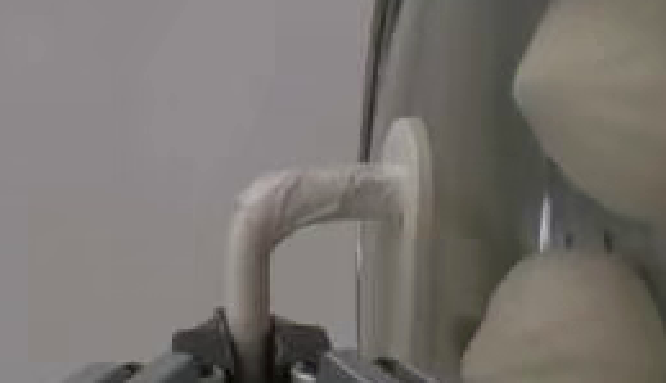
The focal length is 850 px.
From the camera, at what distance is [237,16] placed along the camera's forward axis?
54.2cm

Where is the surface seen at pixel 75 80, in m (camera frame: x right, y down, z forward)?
(-0.162, -0.070, 0.517)

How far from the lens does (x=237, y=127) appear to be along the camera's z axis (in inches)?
21.16

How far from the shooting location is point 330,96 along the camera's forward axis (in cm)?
55.1

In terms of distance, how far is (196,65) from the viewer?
1.753ft

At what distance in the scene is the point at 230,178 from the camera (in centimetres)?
53.4

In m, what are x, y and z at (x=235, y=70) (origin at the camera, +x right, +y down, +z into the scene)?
(-0.064, -0.077, 0.539)

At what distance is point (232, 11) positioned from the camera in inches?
21.33

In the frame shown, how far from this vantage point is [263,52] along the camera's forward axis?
1.785 feet

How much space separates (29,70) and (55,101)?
0.084 ft

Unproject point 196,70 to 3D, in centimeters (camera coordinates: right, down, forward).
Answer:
(-8.8, -7.7, 53.4)

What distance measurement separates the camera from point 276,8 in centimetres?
54.8

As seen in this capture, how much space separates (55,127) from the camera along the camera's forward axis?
51.2cm
